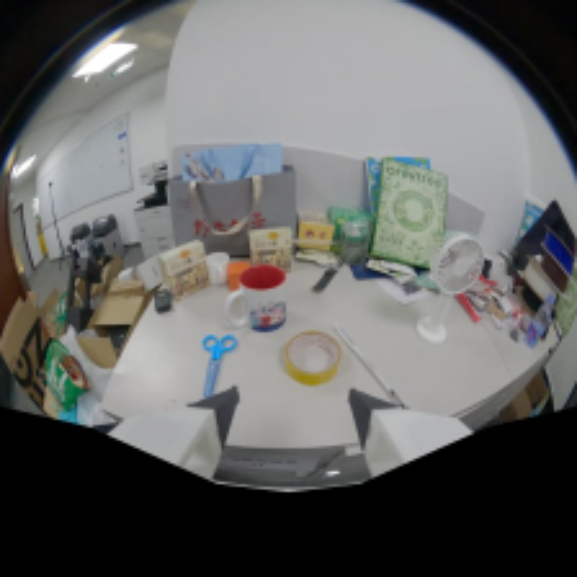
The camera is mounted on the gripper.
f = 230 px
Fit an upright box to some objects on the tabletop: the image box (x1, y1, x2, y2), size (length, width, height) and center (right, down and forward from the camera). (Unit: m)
- yellow tape roll: [286, 330, 343, 386], [0.096, 0.085, 0.032], [0.040, 0.107, 0.337] m

